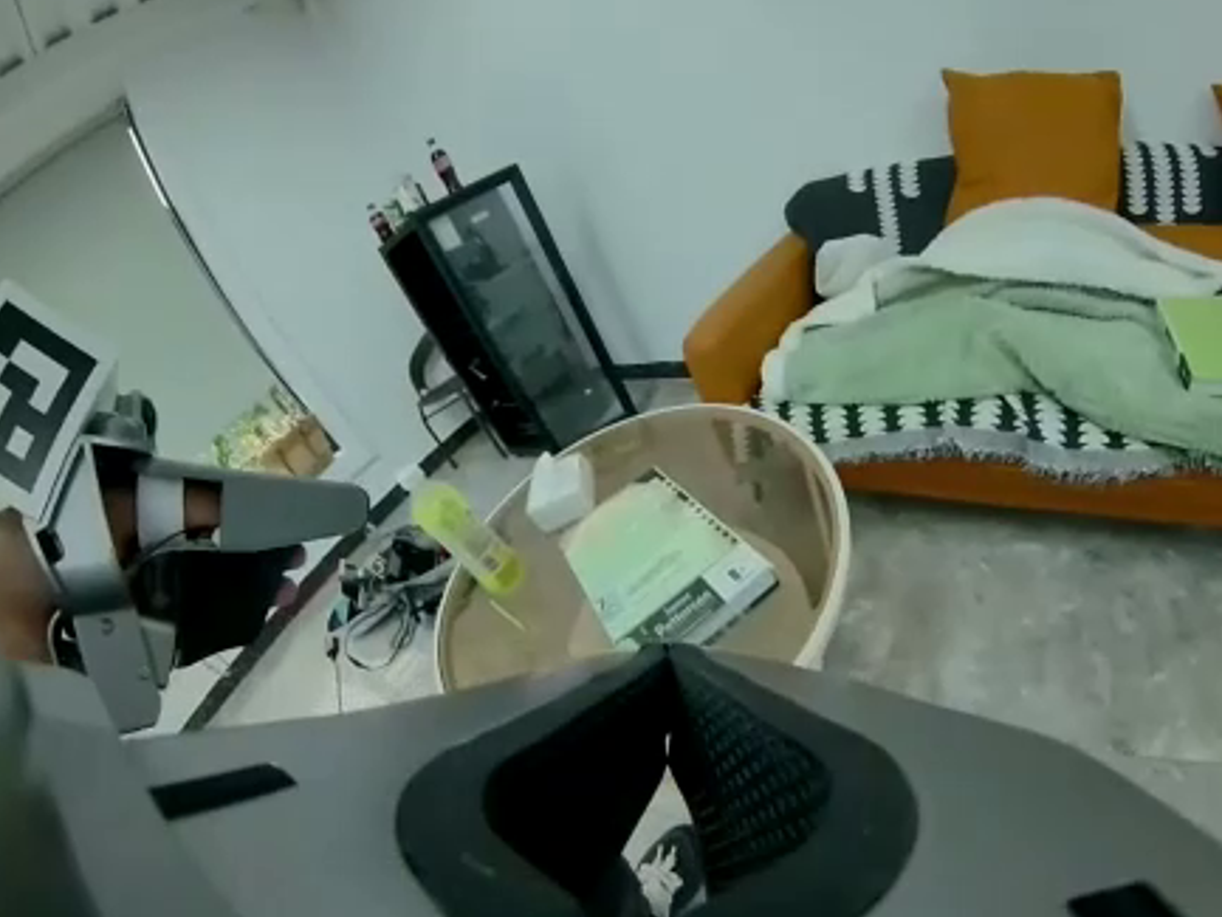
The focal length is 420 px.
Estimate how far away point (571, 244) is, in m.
1.71
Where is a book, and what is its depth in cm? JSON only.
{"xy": [664, 571], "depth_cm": 44.8}
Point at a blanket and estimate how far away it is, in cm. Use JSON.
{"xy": [1034, 292], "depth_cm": 61.9}
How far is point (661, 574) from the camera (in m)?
0.45
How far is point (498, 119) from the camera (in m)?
1.44
